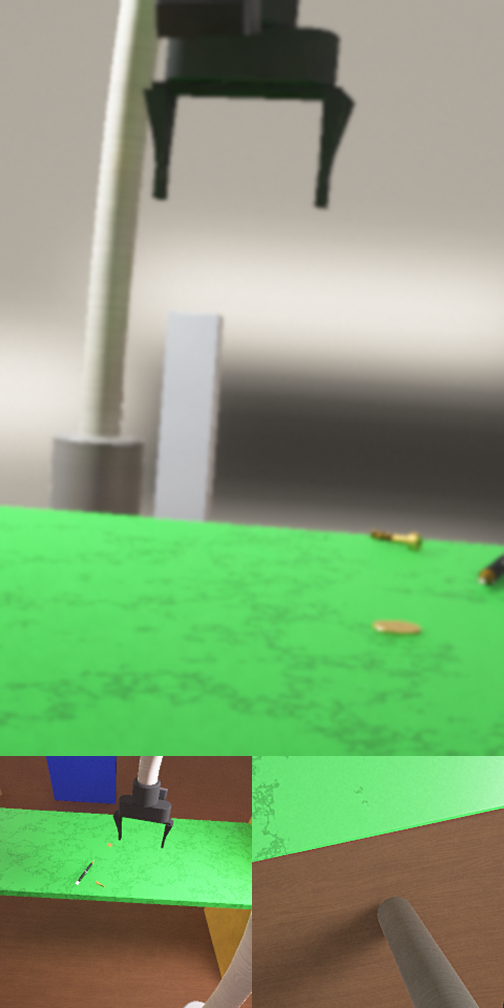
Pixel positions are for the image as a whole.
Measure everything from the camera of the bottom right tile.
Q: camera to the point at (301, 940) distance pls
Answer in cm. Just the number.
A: 113.5
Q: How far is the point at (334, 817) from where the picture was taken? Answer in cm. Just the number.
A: 31.3
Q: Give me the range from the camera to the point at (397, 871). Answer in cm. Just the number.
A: 112.1
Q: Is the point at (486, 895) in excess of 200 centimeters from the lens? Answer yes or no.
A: no
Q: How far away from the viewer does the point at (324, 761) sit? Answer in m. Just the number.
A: 0.302
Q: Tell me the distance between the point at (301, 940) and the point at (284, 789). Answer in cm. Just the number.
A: 86.9
